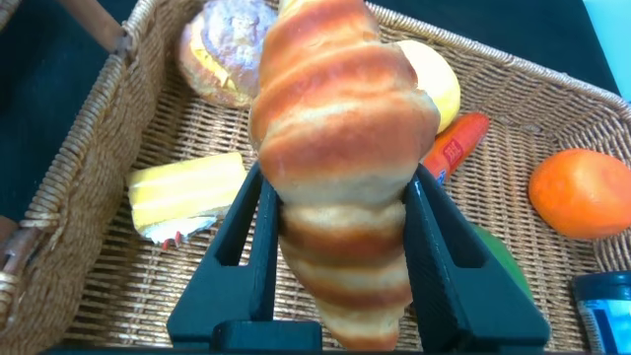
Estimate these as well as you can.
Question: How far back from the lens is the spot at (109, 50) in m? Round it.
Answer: about 0.16 metres

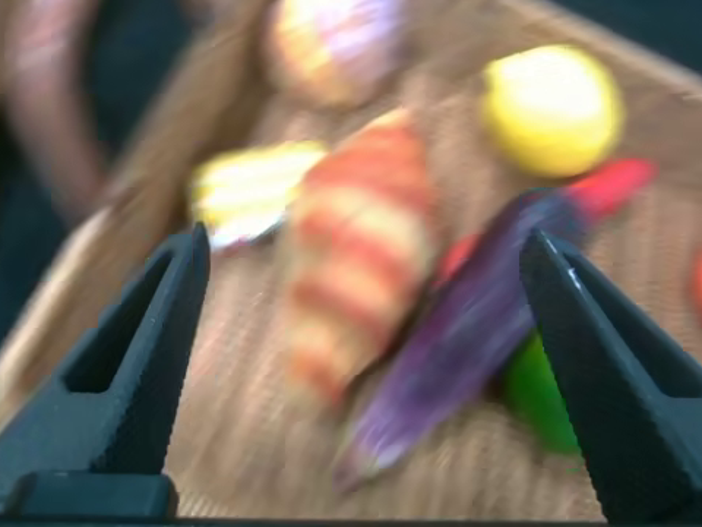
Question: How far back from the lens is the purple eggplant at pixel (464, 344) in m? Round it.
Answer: about 0.21 metres

